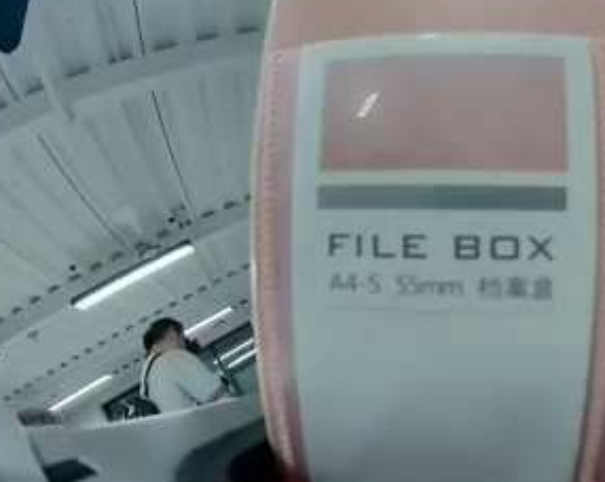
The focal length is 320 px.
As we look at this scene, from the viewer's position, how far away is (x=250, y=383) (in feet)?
20.627

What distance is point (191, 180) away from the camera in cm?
271.2

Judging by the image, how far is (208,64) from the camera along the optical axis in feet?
5.273

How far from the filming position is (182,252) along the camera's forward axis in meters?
2.878

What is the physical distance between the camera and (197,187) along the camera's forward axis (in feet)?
9.231

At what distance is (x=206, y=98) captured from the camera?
6.760 ft

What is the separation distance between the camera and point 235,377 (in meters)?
6.327

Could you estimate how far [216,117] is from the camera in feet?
7.388

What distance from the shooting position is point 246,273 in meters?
5.142
